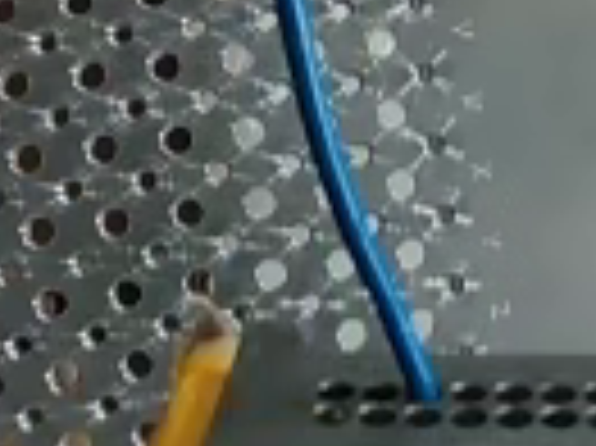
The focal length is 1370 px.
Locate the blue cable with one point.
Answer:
(302, 88)

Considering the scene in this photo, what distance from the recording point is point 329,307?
0.402m

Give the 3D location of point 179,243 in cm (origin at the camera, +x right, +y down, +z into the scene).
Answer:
(-3.4, 0.6, 40.1)

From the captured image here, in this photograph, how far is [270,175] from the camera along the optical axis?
0.401 metres

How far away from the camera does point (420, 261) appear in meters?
0.403

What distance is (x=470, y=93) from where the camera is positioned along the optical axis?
40.1 cm

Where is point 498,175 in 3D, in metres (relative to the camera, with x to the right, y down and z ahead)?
(0.059, -0.014, 0.402)

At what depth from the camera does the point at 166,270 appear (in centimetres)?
40.1

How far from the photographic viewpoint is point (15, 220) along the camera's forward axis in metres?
0.401

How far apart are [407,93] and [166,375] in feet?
0.353

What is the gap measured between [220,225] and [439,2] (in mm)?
90

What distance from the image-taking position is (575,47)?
0.401 metres

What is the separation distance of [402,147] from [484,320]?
0.056 metres

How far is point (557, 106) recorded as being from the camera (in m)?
0.401

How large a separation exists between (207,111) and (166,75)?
0.052 ft
